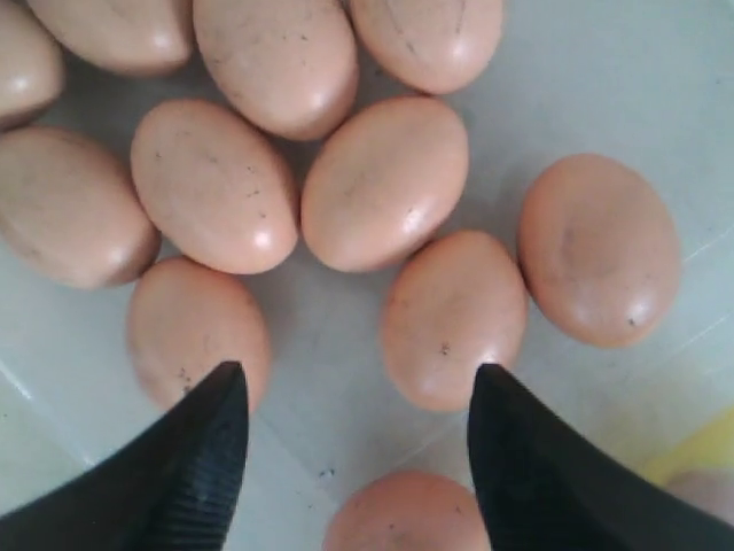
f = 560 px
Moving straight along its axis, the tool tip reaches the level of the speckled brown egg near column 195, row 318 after 45 millimeters.
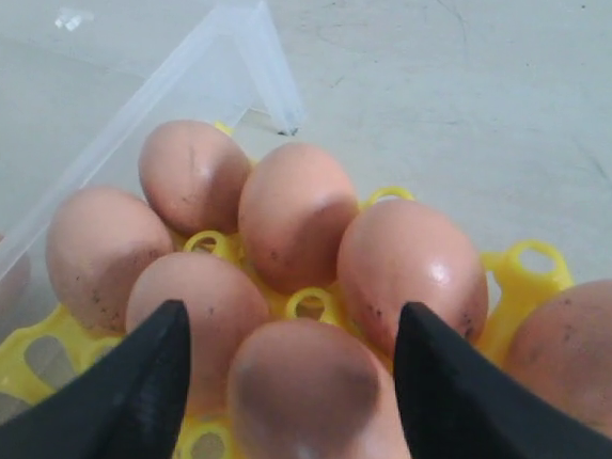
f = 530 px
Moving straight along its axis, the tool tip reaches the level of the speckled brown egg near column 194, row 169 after 82 millimeters.
